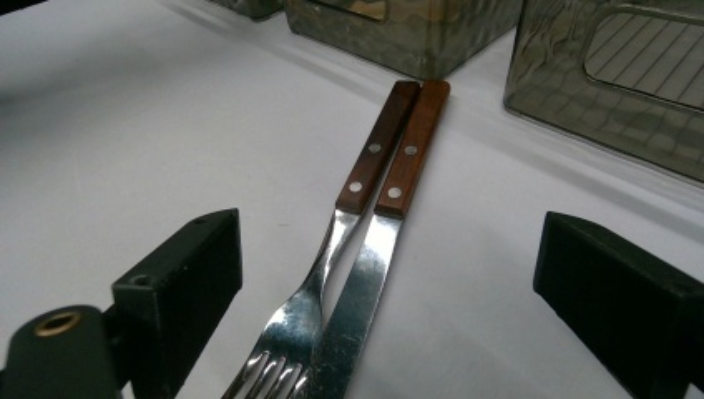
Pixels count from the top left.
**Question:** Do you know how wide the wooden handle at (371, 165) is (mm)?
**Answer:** Around 15 millimetres across.

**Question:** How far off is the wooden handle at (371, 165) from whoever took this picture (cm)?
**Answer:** 17.1 centimetres.

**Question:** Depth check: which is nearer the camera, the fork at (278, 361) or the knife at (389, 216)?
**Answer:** I'd say the fork.

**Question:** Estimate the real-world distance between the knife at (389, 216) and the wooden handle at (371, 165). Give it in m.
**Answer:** About 0.030 metres apart.

